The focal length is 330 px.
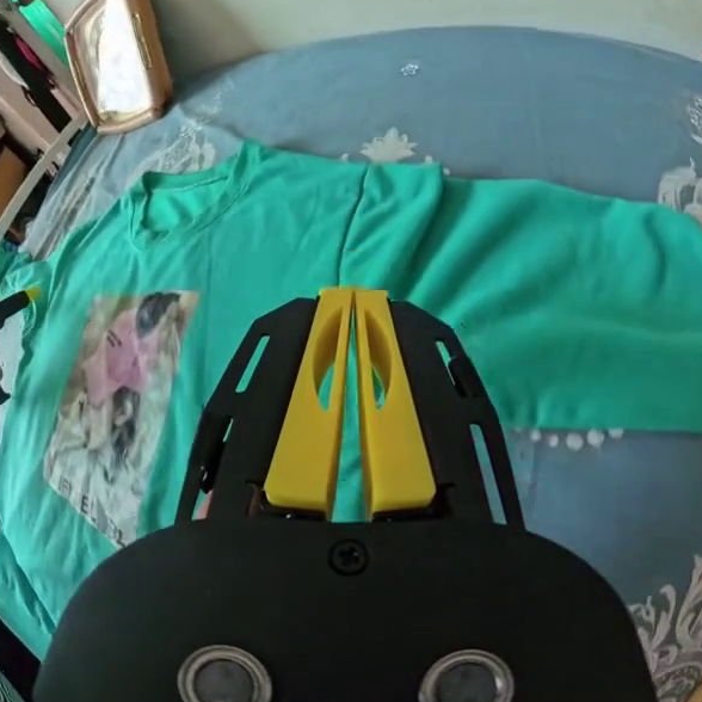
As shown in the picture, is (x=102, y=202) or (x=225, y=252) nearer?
(x=225, y=252)

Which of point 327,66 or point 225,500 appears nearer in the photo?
point 225,500

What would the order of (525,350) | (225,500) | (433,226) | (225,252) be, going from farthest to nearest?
1. (225,252)
2. (433,226)
3. (525,350)
4. (225,500)

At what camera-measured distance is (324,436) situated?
74 millimetres

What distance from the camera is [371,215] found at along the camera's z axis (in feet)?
0.999

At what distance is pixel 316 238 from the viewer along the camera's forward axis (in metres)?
0.323

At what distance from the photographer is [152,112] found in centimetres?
61.5

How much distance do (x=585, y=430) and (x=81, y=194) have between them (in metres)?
1.115

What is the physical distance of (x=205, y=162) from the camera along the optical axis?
1.545 ft

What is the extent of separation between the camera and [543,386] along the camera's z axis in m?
0.220

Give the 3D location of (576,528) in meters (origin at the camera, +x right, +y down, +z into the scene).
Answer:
(0.158, 0.133, 0.191)

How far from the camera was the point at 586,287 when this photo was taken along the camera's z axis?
0.233 meters

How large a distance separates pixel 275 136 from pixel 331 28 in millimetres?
351

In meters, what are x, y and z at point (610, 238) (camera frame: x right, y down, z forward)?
(0.234, -0.091, 0.231)

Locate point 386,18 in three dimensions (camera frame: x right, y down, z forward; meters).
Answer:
(0.069, -0.623, 0.423)

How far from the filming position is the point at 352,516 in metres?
0.234

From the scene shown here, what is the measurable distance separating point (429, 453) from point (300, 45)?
82.2cm

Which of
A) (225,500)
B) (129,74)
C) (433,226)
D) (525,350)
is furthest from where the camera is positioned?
(129,74)

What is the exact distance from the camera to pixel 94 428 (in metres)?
0.358

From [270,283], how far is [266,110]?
1.202 feet

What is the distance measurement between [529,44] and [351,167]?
0.377 meters

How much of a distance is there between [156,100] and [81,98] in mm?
445

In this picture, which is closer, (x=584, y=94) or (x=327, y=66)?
(x=584, y=94)
